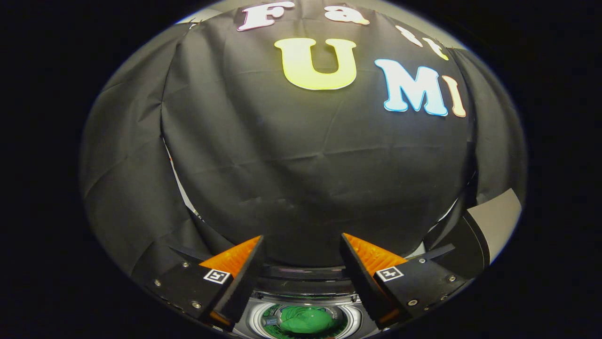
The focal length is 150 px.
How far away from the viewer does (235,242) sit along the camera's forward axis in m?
0.650

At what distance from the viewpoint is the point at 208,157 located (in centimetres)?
46.7

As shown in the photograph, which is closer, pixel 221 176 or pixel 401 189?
pixel 221 176

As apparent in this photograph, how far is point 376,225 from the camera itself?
72.0 cm

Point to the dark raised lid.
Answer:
(301, 278)

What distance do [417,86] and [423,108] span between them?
0.124 meters

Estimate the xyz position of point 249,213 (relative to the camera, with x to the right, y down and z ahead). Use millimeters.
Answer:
(-230, 182, 595)

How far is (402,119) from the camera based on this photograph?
0.518 m

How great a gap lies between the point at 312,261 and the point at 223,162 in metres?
0.782

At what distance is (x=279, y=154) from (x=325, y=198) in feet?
0.920

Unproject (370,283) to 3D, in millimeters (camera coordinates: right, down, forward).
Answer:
(38, 72, 62)

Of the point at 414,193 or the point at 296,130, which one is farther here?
the point at 414,193

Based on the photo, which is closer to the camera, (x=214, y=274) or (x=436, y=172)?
(x=214, y=274)

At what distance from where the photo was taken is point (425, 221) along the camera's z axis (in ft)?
2.382

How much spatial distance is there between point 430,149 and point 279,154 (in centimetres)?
69.6

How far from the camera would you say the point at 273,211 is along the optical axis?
0.618m

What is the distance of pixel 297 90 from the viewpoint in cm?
46.8

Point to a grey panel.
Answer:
(498,219)

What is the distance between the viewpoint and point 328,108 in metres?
0.505
